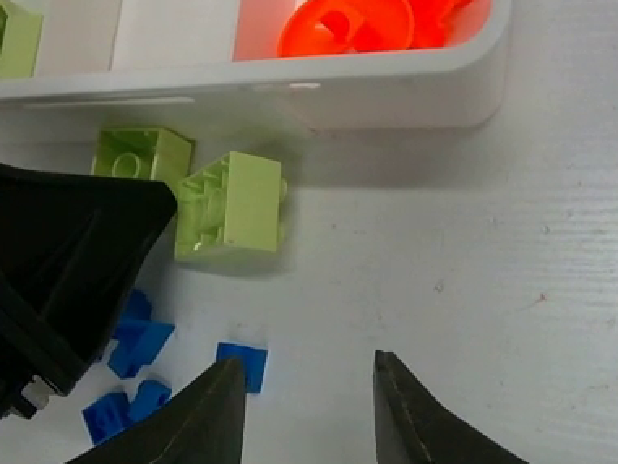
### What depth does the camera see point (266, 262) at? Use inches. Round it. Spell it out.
Nine inches.

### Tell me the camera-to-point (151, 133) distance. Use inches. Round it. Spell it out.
Ten inches.

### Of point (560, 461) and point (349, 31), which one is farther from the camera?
Point (349, 31).

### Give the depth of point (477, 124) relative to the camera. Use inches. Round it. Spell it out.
Eight inches.

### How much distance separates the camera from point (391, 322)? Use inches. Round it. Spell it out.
Eight inches.

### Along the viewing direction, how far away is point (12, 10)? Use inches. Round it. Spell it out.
Twelve inches.

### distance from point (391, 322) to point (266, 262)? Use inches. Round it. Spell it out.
Two inches.

